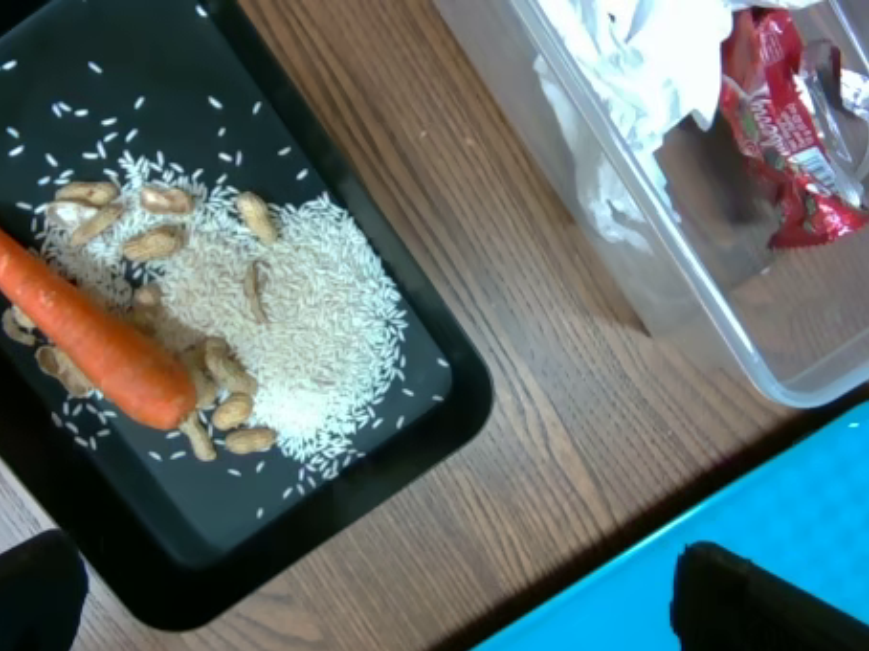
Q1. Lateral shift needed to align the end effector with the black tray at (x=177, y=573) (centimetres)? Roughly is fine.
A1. Approximately 10 centimetres left.

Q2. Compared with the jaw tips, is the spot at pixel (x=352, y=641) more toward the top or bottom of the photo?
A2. The spot at pixel (x=352, y=641) is nearer the bottom of the photo than the jaw tips.

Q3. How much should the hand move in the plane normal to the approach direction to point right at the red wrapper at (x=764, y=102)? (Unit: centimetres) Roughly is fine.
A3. It's 16 centimetres right and 5 centimetres up.

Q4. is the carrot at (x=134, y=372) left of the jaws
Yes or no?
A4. Yes.

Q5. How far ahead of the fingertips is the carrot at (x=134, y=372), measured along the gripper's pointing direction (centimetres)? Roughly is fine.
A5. 16 centimetres in the pointing direction.

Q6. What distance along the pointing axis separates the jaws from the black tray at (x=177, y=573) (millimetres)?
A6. Close to 153 millimetres.

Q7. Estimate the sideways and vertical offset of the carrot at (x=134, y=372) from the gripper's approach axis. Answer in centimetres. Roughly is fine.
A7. Move the gripper 10 centimetres left and 5 centimetres down.

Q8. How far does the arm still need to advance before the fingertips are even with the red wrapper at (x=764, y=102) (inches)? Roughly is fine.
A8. About 8 inches.

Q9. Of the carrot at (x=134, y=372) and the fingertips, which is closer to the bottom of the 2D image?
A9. The fingertips are nearer the bottom of the 2D image than the carrot at (x=134, y=372).

